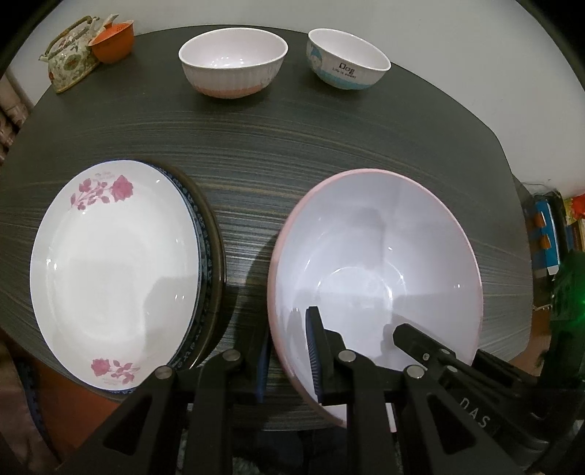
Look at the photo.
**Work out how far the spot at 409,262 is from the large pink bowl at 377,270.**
28mm

